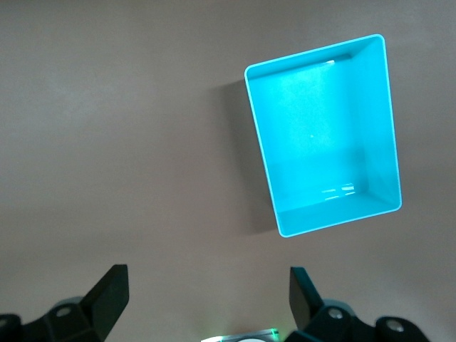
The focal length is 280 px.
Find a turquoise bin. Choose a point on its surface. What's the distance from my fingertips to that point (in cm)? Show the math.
Where the fingertips would meet: at (211, 272), depth ≈ 16.4 cm
Turquoise bin: at (320, 101), depth ≈ 57.4 cm
Ahead = object depth - fingertip depth = 57.4 - 16.4 = 41.0 cm
Right of the fingertips ≈ 20.1 cm
Down from the fingertips ≈ -20.7 cm
Straight-line distance = √(ahead² + right² + down²) = √(41.0² + 20.1² + (-20.7)²) = 50.1 cm
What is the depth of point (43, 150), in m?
0.578
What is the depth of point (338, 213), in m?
0.553
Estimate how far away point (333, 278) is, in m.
0.664
